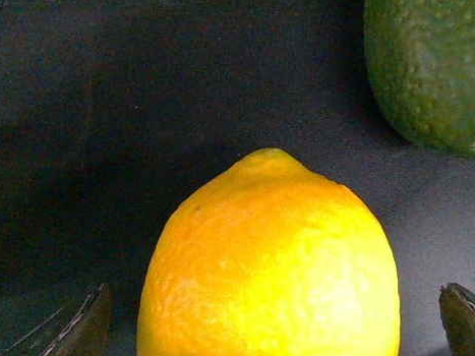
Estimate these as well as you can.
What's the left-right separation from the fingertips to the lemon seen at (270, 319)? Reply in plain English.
The lateral move that lines the hand up with the lemon seen at (270, 319) is 0.002 m to the left.
